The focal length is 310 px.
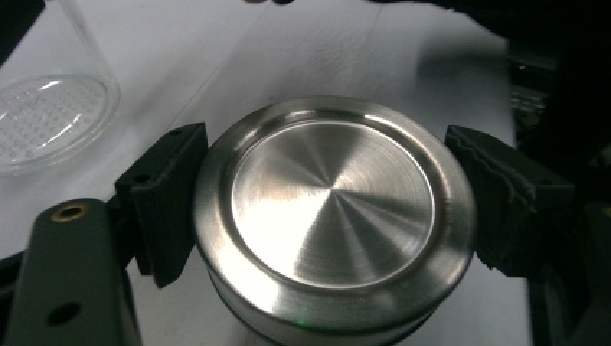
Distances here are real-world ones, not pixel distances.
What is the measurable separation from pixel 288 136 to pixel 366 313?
0.160 feet

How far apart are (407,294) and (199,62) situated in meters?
0.213

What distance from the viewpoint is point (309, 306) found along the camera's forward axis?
0.206ft

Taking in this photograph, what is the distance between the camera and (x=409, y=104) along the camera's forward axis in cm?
20.8

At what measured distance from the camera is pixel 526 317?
13.3cm

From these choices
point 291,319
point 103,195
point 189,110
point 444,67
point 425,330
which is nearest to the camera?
point 291,319

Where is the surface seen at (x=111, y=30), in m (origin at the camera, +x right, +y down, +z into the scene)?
(-0.151, -0.111, 0.242)

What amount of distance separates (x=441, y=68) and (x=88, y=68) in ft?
0.831

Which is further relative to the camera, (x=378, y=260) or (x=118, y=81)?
(x=118, y=81)

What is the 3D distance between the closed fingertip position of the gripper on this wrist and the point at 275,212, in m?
0.037

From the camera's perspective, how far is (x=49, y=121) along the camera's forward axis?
0.186 m

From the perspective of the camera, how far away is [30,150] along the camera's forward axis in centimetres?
17.3

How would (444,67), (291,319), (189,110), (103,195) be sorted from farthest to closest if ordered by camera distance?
1. (444,67)
2. (189,110)
3. (103,195)
4. (291,319)

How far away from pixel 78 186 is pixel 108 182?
0.58 inches

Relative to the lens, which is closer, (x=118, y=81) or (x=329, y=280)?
(x=329, y=280)

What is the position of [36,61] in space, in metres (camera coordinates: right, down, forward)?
(-0.189, -0.079, 0.218)

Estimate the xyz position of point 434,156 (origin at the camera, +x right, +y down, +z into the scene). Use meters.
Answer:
(0.034, -0.005, 0.083)

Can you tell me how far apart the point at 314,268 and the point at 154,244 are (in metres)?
0.038

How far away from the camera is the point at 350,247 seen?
71 mm

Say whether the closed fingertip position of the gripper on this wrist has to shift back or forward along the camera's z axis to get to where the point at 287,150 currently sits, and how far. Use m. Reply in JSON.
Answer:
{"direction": "back", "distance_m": 0.023}

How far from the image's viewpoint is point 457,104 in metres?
0.211

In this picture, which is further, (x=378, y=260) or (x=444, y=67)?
(x=444, y=67)

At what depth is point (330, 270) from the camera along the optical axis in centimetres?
6.8

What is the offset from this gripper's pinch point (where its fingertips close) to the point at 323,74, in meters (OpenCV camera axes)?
(0.008, -0.065, 0.114)

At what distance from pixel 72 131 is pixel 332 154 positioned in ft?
0.575

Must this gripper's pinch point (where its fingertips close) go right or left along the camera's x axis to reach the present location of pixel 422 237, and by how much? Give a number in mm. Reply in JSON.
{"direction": "right", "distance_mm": 22}

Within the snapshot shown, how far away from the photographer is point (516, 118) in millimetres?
206
